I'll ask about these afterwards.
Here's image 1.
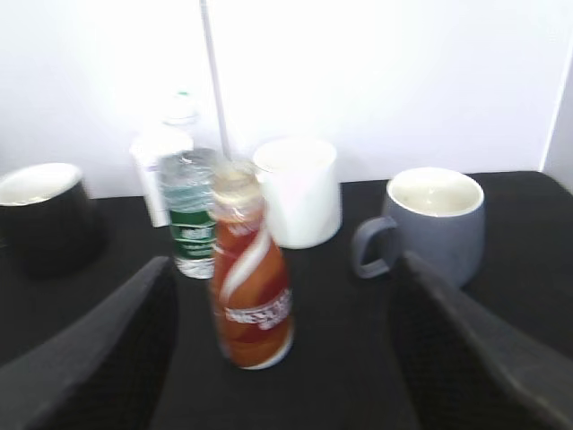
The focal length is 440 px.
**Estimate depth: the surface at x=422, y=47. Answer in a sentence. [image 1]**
The surface at x=422, y=47 lies at roughly 50.4 cm from the camera.

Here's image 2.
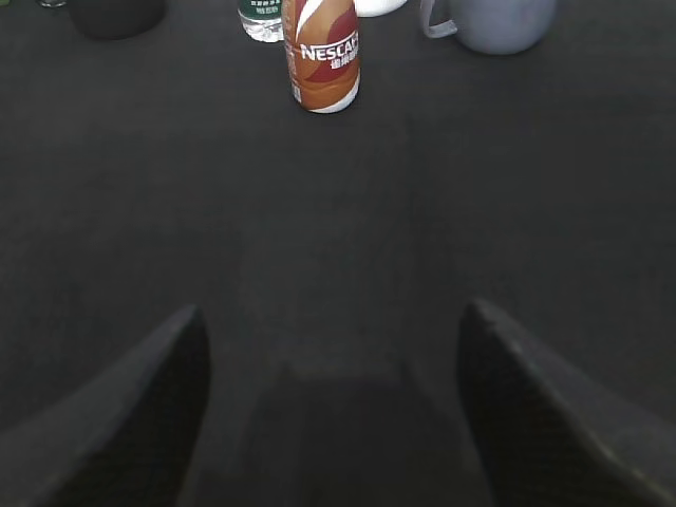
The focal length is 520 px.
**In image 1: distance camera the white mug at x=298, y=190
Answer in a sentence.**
The white mug at x=298, y=190 sits 40.3 cm from the camera.

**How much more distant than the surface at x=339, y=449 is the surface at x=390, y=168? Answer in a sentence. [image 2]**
The depth gap between the surface at x=339, y=449 and the farther surface at x=390, y=168 is 10.5 cm.

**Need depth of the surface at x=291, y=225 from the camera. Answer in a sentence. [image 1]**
From the lens, the surface at x=291, y=225 is about 41.0 cm away.

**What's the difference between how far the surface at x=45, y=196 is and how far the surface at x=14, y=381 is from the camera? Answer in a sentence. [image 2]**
The surface at x=45, y=196 is more remote from the camera than the surface at x=14, y=381 by 8.5 cm.

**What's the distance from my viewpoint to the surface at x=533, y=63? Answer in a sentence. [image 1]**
The estimated depth of the surface at x=533, y=63 from the camera is 51.0 cm.

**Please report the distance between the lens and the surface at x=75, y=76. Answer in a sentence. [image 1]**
The scene depth at the surface at x=75, y=76 is 52.8 cm.

